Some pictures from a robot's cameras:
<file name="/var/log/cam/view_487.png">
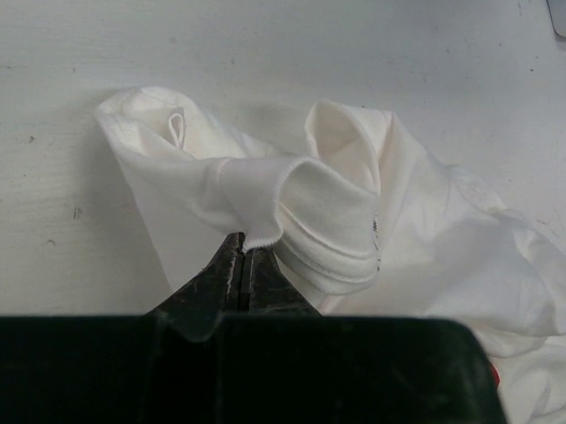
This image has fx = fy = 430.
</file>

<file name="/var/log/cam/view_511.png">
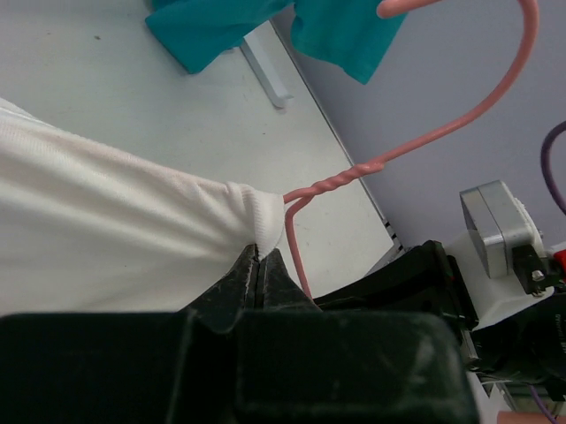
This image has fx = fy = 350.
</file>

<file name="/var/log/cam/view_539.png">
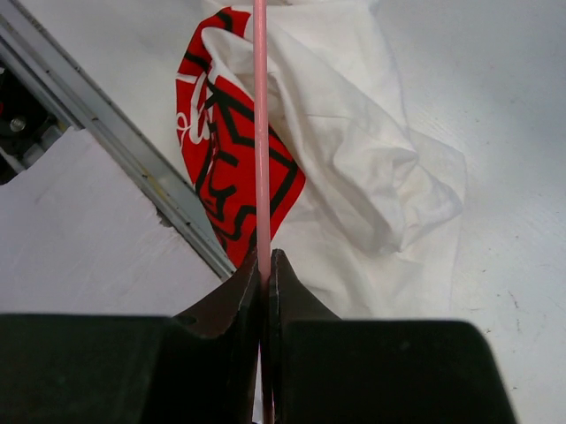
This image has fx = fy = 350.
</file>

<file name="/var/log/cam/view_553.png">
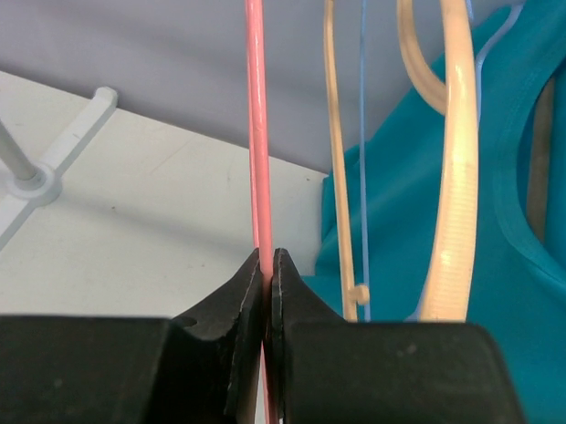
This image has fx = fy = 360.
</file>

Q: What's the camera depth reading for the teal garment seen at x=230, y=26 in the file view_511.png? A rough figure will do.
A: 43 centimetres.
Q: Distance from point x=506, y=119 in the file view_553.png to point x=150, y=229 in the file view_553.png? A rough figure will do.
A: 44 centimetres.
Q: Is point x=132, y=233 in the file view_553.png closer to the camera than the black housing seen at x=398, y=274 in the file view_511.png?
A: No.
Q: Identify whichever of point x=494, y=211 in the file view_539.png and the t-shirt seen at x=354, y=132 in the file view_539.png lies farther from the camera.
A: Point x=494, y=211 in the file view_539.png.
